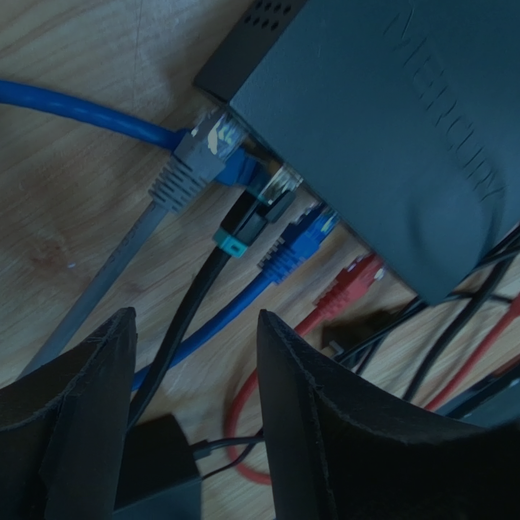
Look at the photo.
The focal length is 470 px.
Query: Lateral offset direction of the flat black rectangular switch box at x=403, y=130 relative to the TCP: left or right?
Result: right
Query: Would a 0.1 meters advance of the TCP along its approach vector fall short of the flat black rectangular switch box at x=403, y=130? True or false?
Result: false
